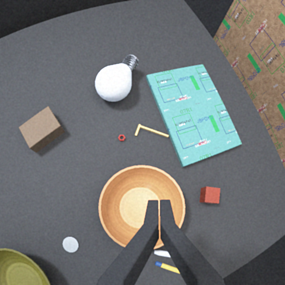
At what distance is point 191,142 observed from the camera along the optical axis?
13.36 inches

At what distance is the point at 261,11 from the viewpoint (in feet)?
1.55

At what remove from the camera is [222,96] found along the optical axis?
0.39 meters

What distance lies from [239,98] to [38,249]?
44.8 cm

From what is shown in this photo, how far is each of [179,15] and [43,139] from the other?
40.9 centimetres

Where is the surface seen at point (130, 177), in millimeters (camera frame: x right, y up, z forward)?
(-17, -51, 306)

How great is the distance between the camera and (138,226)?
0.30m

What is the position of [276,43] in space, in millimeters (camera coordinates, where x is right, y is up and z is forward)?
(376, 282, 476)

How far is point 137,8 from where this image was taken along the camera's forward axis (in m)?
0.44

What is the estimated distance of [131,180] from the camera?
12.17 inches

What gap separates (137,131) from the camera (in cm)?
34.3

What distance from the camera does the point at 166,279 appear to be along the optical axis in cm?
28.2

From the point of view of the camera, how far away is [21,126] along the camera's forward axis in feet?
0.98

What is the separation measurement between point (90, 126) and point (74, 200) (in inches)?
4.77

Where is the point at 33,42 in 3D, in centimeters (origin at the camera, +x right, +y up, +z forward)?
(-23.6, 21.2, 38.3)

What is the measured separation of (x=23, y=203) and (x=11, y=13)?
1.455 ft
